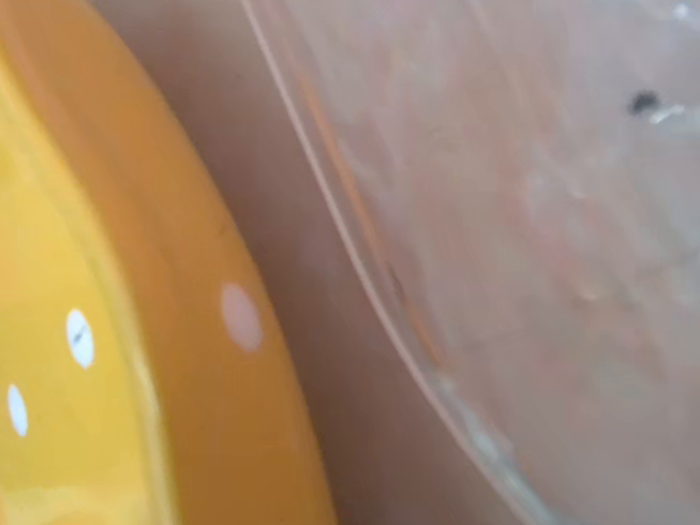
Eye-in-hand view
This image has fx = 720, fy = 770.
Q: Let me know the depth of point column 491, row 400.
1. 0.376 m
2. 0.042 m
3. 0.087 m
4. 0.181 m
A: 3
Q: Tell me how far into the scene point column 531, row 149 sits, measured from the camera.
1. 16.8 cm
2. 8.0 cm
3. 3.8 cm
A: 2
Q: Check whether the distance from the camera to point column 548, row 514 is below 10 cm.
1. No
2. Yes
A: 2
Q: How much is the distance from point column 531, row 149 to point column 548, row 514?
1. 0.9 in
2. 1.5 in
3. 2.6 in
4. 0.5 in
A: 2
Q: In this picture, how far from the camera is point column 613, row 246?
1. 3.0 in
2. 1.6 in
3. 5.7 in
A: 1
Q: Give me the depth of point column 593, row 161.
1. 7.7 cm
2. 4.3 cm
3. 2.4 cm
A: 1
